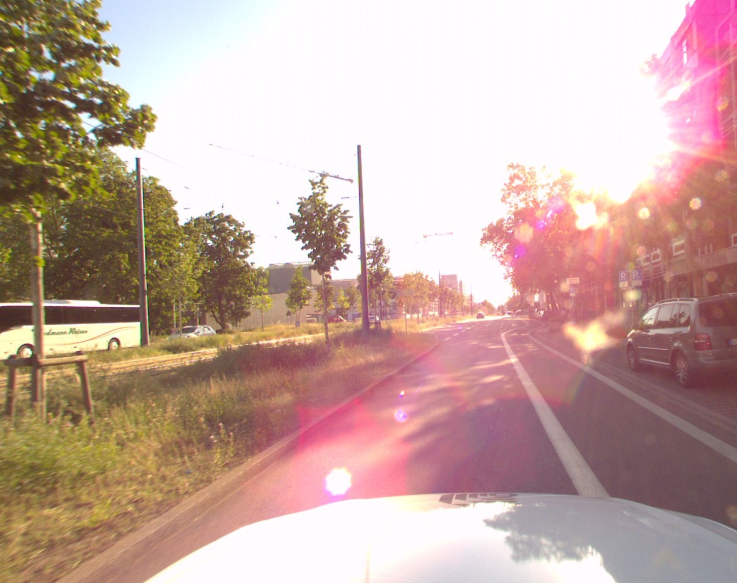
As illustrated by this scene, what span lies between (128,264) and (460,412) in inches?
1713

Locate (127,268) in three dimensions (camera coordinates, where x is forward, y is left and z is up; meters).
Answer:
(43.77, 18.62, 1.75)

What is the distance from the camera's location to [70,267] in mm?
54132

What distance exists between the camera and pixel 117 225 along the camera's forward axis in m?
52.5

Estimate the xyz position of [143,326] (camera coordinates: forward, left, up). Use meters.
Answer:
(39.44, 15.84, -2.66)

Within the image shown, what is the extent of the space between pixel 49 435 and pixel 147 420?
2381 millimetres

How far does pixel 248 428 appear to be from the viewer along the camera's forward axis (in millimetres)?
6634

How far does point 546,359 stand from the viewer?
14.5 metres

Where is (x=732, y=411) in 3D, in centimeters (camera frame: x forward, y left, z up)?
(591, -525, -170)

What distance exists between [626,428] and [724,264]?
17.9 m

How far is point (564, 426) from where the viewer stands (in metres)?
5.89

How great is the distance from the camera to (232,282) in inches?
2670

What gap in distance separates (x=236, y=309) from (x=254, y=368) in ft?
184

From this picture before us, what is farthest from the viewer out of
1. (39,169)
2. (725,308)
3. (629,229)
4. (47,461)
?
(629,229)

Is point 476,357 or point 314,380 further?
point 476,357

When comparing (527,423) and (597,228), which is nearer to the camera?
(527,423)

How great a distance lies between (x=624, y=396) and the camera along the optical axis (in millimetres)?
7603

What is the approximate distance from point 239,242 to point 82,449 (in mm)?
62283

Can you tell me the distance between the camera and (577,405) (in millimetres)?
7164

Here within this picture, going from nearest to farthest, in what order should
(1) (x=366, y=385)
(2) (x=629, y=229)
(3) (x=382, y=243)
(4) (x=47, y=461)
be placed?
(4) (x=47, y=461), (1) (x=366, y=385), (2) (x=629, y=229), (3) (x=382, y=243)

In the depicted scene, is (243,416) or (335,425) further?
(243,416)

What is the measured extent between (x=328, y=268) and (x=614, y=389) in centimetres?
1084

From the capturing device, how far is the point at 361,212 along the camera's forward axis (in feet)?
81.0
